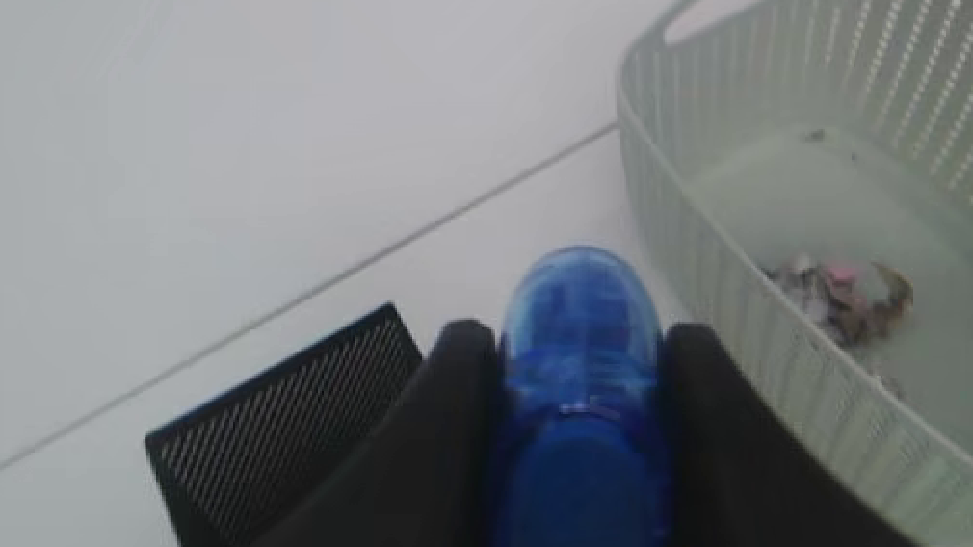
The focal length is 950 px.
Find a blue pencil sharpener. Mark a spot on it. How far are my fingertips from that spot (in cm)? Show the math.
Where the fingertips would meet: pixel (577, 393), depth: about 12.0 cm
Blue pencil sharpener: pixel (577, 467), depth: about 9.3 cm
Ahead = object depth - fingertip depth = 9.3 - 12.0 = -2.7 cm
Right of the fingertips: about -0.1 cm
Down from the fingertips: about 0.0 cm
Straight-line distance = sqrt(ahead^2 + right^2 + down^2) = sqrt((-2.7)^2 + (-0.1)^2 + 0.0^2) = 2.7 cm
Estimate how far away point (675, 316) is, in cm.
38.8
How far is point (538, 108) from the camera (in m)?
0.461
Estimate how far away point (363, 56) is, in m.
0.483
